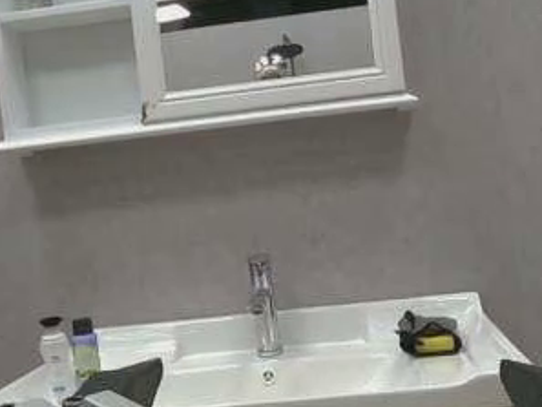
Measured from the camera, pixel [126, 234] is 1.45 m away.
Pixel [108, 176] appears at a camera distance of 1.45 m.
In the real scene, pixel [541, 347] and pixel [108, 176] are separated by 0.92 m, point to point.
The camera is separated from pixel [115, 300] by 1.45 m.
A straight line from pixel [115, 300] to pixel [194, 66] would be 0.49 m long.
Measured in 3D, the distance from pixel [126, 234] to pixel [334, 344] is 0.47 m.
Seen from the camera, pixel [334, 344] lies at a depth of 1.36 m.
Pixel [194, 66] appears at a camera distance of 1.34 m.
